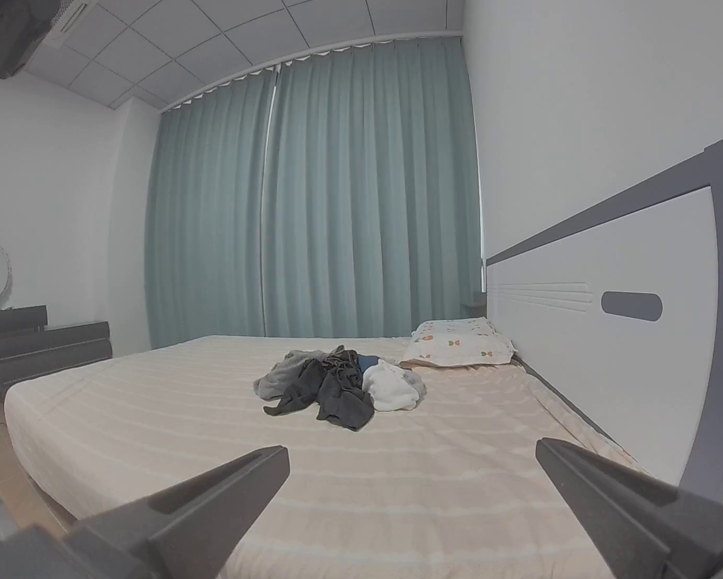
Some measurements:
Say the depth of the spot at pixel (x=190, y=349). (in centimeters) Round it. Tell me briefly.
Roughly 144 centimetres from the viewpoint.
Tell me how far into the scene the spot at pixel (x=256, y=252) sits, measured from the camera. (in centimeters) Round it. Tell me briefly.
Close to 222 centimetres.
How far is the spot at pixel (x=256, y=252) to the spot at pixel (x=510, y=256)? (in centimeters) Round it. Answer in a sentence.
It comes to 192 centimetres.
Need depth of the spot at pixel (x=636, y=346) from the camera. (in centimeters) Round it. Tell me briefly.
Looks like 27 centimetres.
Compute the depth of the spot at pixel (x=265, y=92) in camera coordinates. (in centimeters) Round it. Tell me briefly.
Somewhere near 222 centimetres.
If you stretched a string from the spot at pixel (x=348, y=98) straight to the spot at pixel (x=265, y=92), how long would it be? (in centimeters) Round it. Tell me briefly.
Roughly 87 centimetres in a straight line.
The spot at pixel (x=506, y=149) to the spot at pixel (x=190, y=349), how far? (in centimeters) Round it. Tell me briefly.
About 192 centimetres apart.
